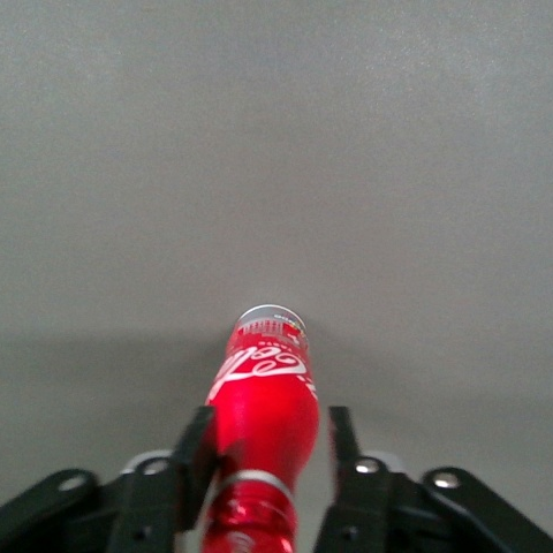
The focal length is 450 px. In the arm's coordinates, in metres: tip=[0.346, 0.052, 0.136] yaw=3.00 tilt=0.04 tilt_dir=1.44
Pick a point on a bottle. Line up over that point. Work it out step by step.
Bottle: pixel (265, 386)
Where the gripper would land: (267, 429)
Offset right in the picture ≈ -0.001 m
Offset up in the picture ≈ 0.010 m
Picture right, in the arm's axes = (cos(yaw), sin(yaw)) = (cos(3.00), sin(3.00)) = (-0.990, 0.141)
Picture up, in the arm's axes = (-sin(yaw), cos(yaw)) = (-0.141, -0.990)
Move = offset right · picture right + offset up · picture up = -0.001 · (-0.990, 0.141) + 0.010 · (-0.141, -0.990) = (0.000, -0.010) m
Goal = tip + move = (0.346, 0.052) + (0.000, -0.010) = (0.346, 0.042) m
Length of the move = √(0.000² + (-0.010)²) = 0.010 m
Lined up to begin with (within 0.02 m)? 0.010 < 0.02, so yes
